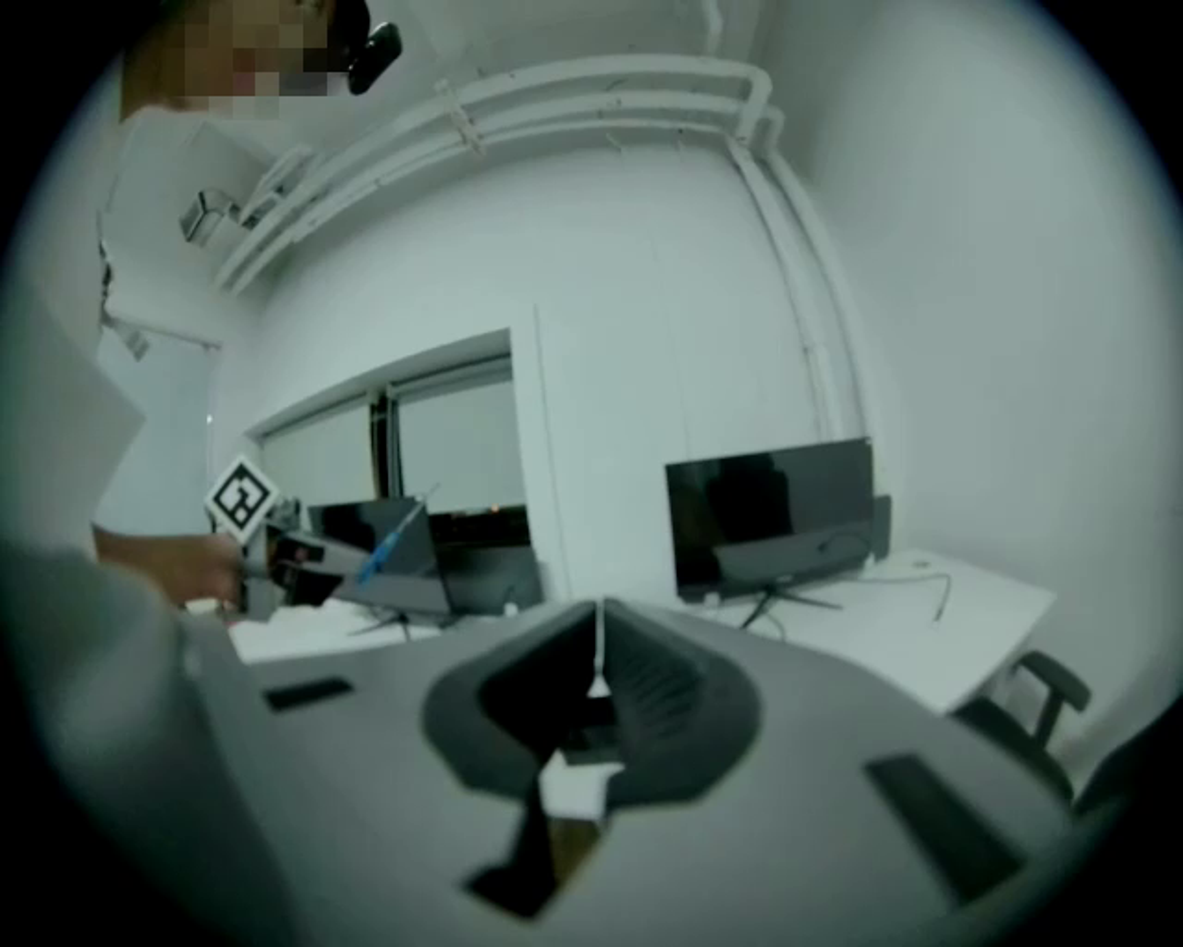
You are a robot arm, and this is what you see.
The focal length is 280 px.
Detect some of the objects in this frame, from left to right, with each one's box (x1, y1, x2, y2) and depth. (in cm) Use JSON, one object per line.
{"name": "black computer monitor", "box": [309, 498, 453, 620], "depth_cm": 68.7}
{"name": "black computer monitor", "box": [667, 440, 874, 601], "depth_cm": 65.7}

